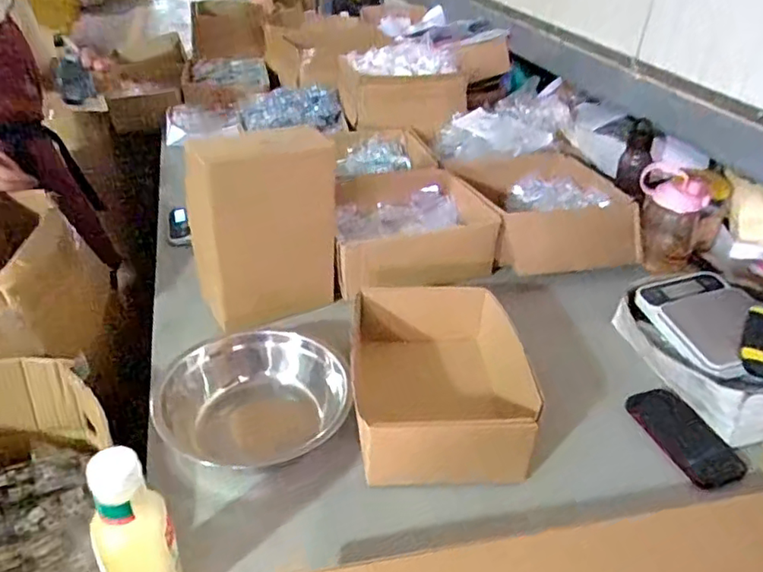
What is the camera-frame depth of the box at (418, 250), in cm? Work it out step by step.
Edges: (336, 233), (499, 233)
True span parallel to the image plane ≈ 32.8 cm
Span in pixels = 499 − 336 = 163 px
Focal length ≈ 580 px
Depth = focal length × true span ÷ span in pixels = 580 × 32.8 ÷ 163 = 116.7 cm
